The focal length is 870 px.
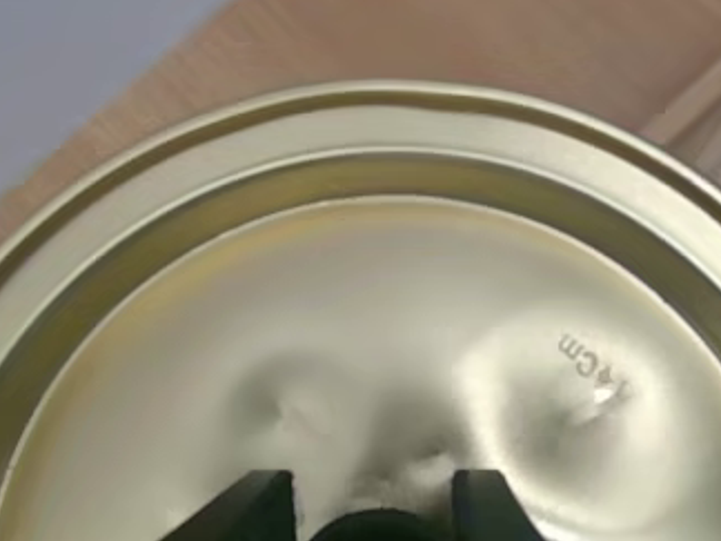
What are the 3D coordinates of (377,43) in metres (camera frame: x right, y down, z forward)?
(0.006, -0.080, 0.308)

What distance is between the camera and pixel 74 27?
0.337m

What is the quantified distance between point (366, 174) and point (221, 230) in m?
0.027

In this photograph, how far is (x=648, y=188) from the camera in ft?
0.446

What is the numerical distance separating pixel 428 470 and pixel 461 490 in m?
0.026

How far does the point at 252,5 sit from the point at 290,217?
0.194m

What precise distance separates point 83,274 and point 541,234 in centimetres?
7.7

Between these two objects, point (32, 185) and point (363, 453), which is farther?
point (32, 185)

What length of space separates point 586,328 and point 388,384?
35 mm

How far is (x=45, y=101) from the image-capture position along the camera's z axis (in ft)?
1.083

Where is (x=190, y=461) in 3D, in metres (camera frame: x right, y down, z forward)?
(-0.028, 0.032, 0.150)

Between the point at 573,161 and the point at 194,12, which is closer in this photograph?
the point at 573,161

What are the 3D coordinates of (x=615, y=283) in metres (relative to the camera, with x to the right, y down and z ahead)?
(0.043, 0.002, 0.143)

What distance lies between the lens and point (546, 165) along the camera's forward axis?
139 mm

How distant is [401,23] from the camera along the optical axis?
30.8 cm

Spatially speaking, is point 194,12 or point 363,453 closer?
point 363,453

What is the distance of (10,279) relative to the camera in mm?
152

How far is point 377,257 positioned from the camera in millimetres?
149

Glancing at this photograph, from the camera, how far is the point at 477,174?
0.143 m

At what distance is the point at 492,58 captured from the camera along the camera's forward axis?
0.296 m

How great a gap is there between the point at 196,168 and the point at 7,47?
227mm
